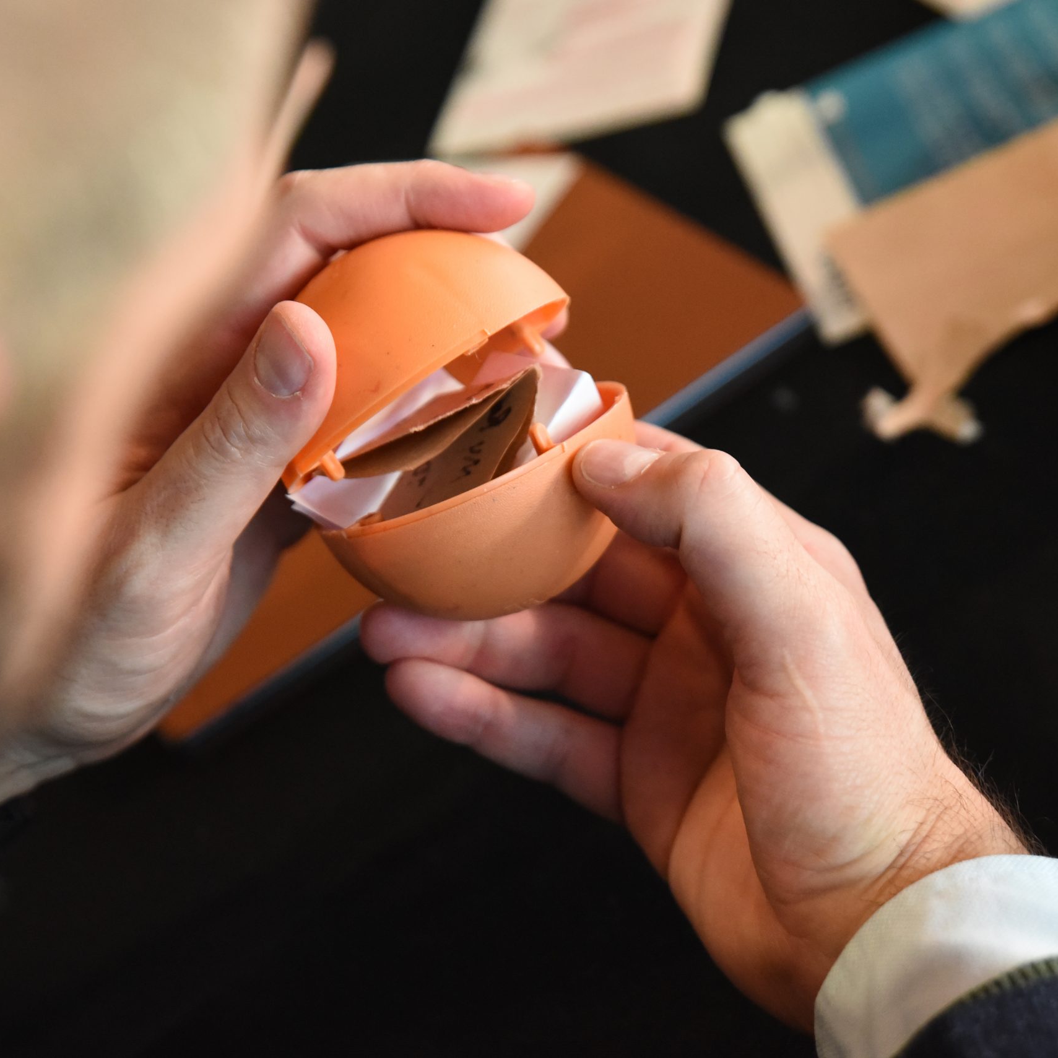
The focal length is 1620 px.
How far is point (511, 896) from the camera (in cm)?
37.6
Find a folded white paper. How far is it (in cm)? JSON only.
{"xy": [550, 409], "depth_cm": 34.4}
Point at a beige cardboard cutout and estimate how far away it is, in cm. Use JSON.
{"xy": [964, 271], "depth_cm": 44.9}
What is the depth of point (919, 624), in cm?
38.9
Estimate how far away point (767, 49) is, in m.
0.54
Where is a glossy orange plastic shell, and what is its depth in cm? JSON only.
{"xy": [402, 349], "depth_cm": 31.8}
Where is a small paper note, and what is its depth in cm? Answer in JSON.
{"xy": [431, 428], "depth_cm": 33.0}
